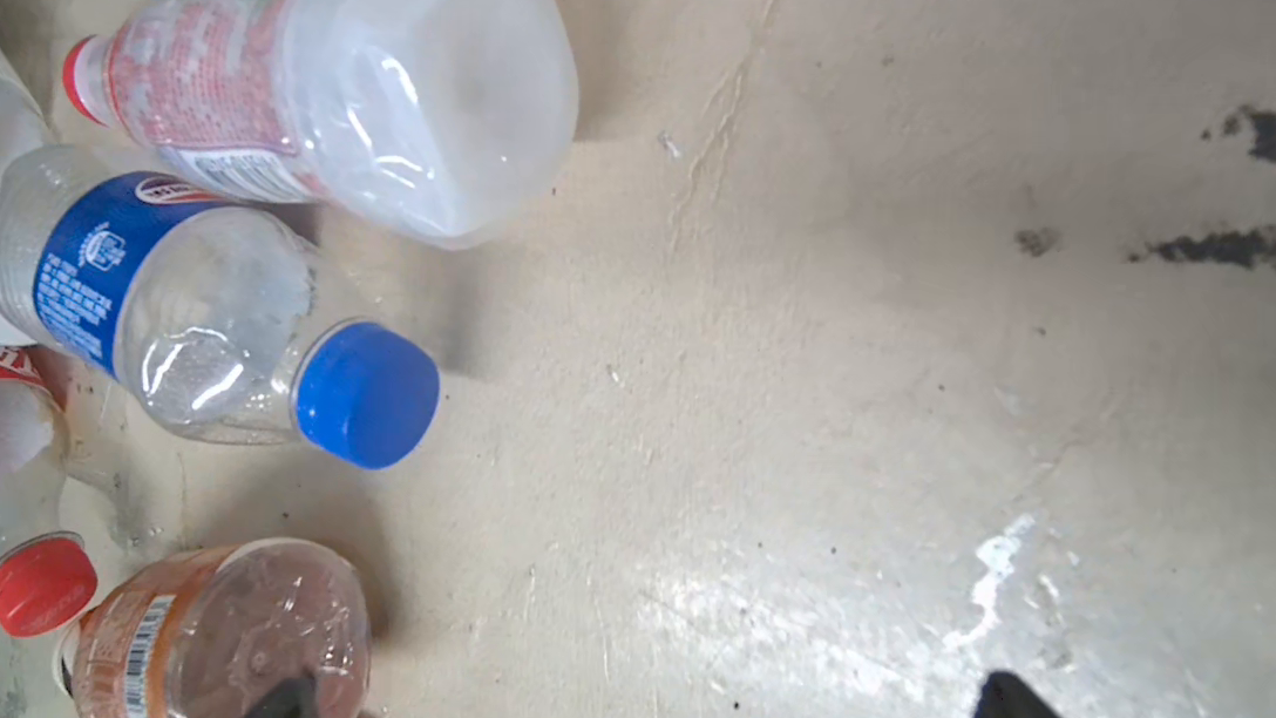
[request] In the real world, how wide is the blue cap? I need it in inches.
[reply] 1.2
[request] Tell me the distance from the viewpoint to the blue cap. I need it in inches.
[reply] 7.2
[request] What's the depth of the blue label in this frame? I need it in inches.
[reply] 8.2
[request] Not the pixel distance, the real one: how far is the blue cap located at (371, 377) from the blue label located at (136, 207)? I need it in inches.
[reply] 3.3
